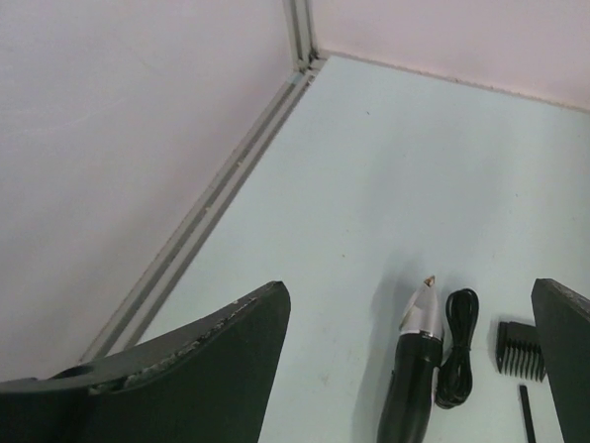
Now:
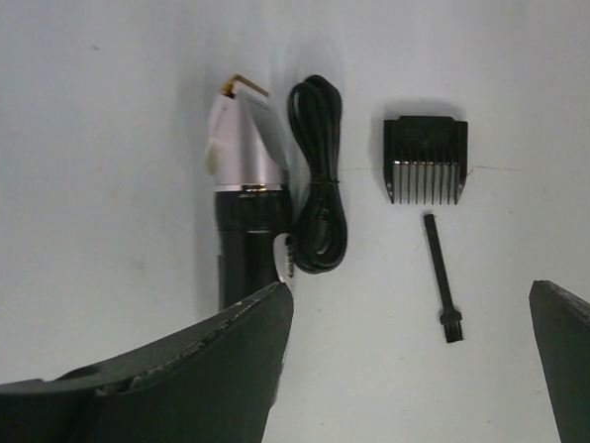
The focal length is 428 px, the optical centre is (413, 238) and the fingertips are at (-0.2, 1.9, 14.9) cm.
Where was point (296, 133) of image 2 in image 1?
[449, 319]
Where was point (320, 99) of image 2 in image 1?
[469, 300]
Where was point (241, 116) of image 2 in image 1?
[430, 296]
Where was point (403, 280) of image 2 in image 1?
[503, 429]
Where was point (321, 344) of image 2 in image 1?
out of view
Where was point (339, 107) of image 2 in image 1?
[477, 307]
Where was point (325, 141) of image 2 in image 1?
[469, 323]
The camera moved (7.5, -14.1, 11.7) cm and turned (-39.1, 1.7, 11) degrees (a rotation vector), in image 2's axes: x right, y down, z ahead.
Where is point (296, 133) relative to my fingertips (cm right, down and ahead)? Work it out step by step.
In image 1: (449, 319)
Lens distortion: small
With the camera's turn undone = (449, 319) rotated by (39.1, -1.7, -11) degrees = (425, 0)
Parallax in y = 0 - 133 = -133 px
Pixels from centre = 0 - 238 = -238 px
Depth = (focal length · move down - pixels from centre · move ahead) / parallax = (428 · (-14.1) - (-238) · 11.7) / (-133) = (-6034.8 - (-2784.6)) / (-133) = -3250.2 / (-133) = 24.4 cm
Right of the camera = (x - centre x) · depth / focal length = (296 - 413) · 24.4 / 428 = -6.7 cm
Down from the camera = (y - centre y) · depth / focal length = (133 - 238) · 24.4 / 428 = -6.0 cm
From the fingertips = (right, down, depth) - fingertips = (-6.7, -6.0, 24.4) - (-0.2, 1.9, 14.9) = (-6.5, -7.9, 9.5) cm
Would closing now pinch that exact spot? no
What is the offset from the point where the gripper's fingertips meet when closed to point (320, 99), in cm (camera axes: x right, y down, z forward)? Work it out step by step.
In image 1: (469, 300)
Lens distortion: small
With the camera's turn undone = (469, 300) rotated by (39.1, -1.7, -11) degrees = (444, -29)
Parallax in y = -29 - 99 = -128 px
Pixels from centre = -29 - 238 = -267 px
Depth = (focal length · move down - pixels from centre · move ahead) / parallax = (428 · (-14.1) - (-267) · 11.7) / (-128) = (-6034.8 - (-3123.9)) / (-128) = -2910.9 / (-128) = 22.7 cm
Right of the camera = (x - centre x) · depth / focal length = (320 - 413) · 22.7 / 428 = -4.9 cm
Down from the camera = (y - centre y) · depth / focal length = (99 - 238) · 22.7 / 428 = -7.4 cm
From the fingertips = (right, down, depth) - fingertips = (-4.9, -7.4, 22.7) - (-0.2, 1.9, 14.9) = (-4.7, -9.3, 7.8) cm
Would closing now pinch that exact spot? no
